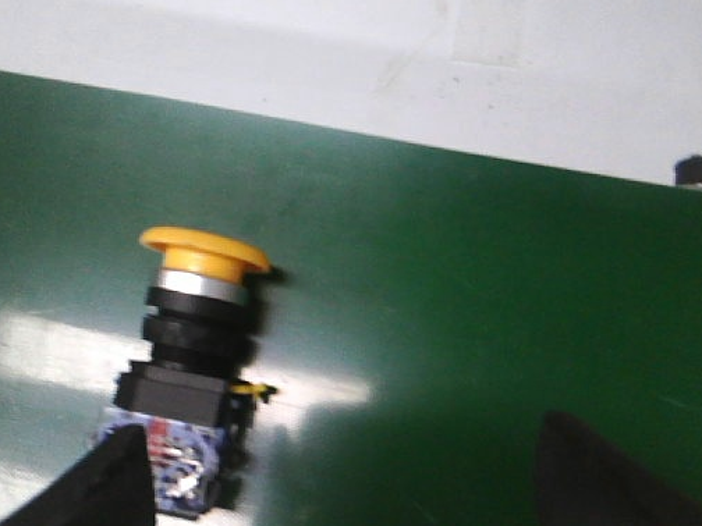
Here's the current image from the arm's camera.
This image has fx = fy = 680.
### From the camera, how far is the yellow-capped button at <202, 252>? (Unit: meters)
roughly 0.193 meters

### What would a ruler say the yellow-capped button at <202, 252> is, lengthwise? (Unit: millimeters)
roughly 38 millimeters

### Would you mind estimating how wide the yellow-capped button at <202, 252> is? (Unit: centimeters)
roughly 1.1 centimeters

